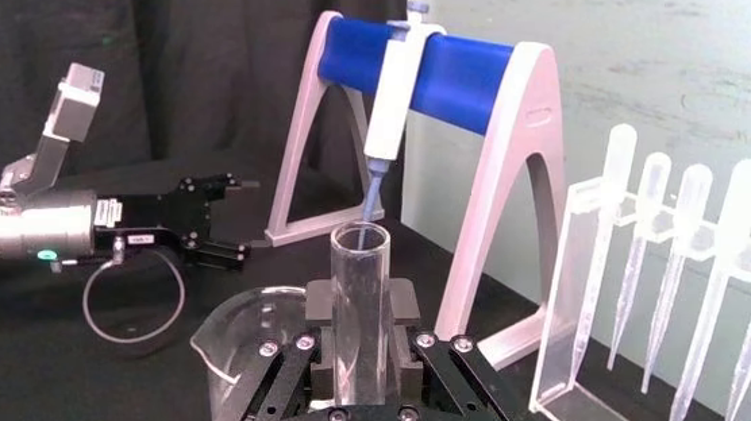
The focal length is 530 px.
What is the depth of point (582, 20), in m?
0.755
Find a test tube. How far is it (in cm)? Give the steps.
Location: (361, 271)
Opposite edges: (332, 313), (389, 313)
Span in the image = 389 - 332 = 57 px
True span ≈ 1.5 cm
Distance = focal length · true span / span in the image = 530 · 1.5 / 57 = 13.9 cm
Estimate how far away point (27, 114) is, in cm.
79.1
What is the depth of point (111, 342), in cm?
48.0
